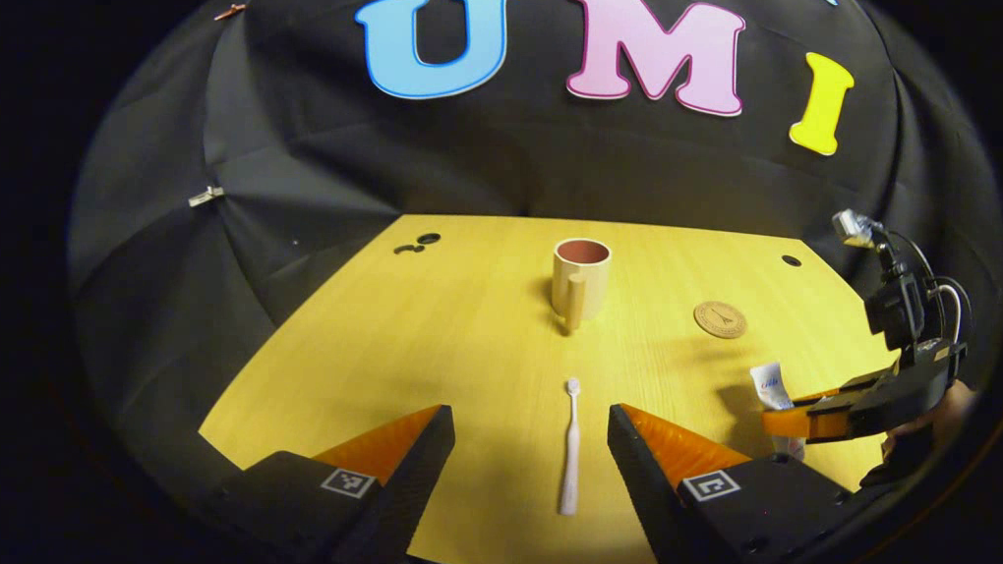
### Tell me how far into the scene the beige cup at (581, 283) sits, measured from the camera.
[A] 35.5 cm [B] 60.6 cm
[A]

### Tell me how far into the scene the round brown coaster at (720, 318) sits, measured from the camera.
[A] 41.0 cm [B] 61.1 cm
[A]

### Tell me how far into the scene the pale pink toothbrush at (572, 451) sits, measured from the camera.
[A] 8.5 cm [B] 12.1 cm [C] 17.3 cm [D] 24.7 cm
[D]

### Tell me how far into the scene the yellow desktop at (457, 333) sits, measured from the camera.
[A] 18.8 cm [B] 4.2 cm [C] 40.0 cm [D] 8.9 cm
[C]

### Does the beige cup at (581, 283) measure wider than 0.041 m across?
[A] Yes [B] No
[A]

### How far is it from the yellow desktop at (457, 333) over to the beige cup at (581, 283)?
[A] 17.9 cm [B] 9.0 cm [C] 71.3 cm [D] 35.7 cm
[A]

